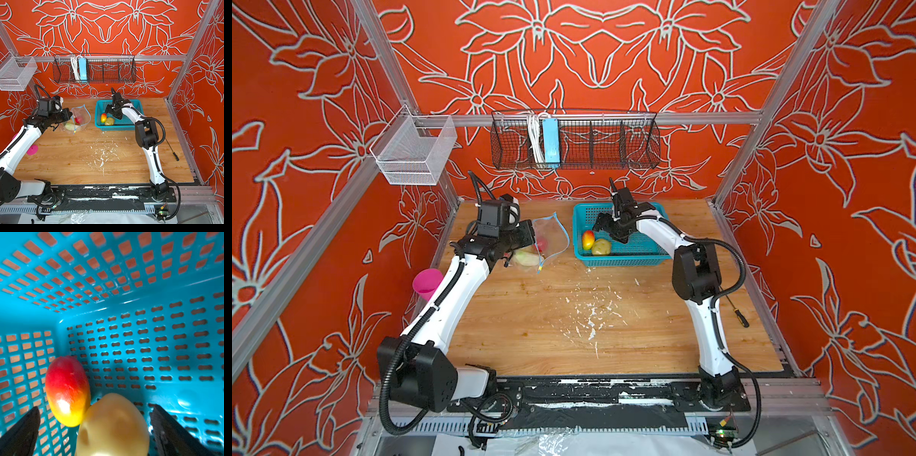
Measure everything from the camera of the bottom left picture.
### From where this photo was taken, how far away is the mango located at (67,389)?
0.122 meters.

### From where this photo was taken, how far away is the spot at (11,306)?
0.109 meters.

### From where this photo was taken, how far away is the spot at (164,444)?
0.087 meters.

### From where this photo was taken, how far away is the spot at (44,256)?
0.068 meters.

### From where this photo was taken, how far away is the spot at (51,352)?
0.157 meters.

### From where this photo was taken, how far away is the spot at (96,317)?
0.146 meters.

